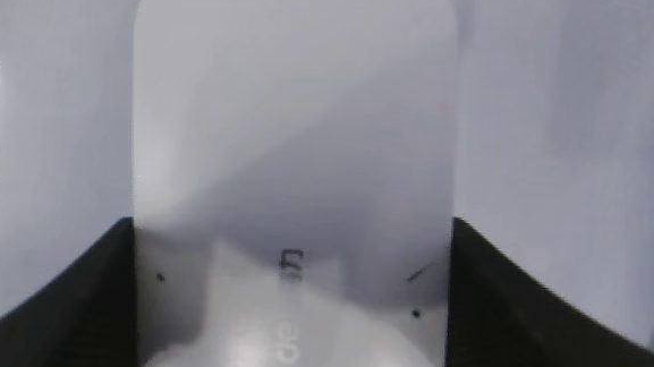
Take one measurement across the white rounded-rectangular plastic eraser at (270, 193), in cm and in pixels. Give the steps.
True size ≈ 5.9 cm
Edge pixels: (134, 193), (451, 193)
Size in the image = 451 - 134 = 317 px
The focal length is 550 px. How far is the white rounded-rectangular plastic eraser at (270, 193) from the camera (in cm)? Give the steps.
Distance from the camera = focal length · true size / size in the image = 550 · 5.9 / 317 = 10.2 cm
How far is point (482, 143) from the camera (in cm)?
25.3
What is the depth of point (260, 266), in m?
0.105
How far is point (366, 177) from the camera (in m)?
0.103
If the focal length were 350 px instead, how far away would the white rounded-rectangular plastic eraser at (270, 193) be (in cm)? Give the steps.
Distance from the camera = focal length · true size / size in the image = 350 · 5.9 / 317 = 6.5 cm
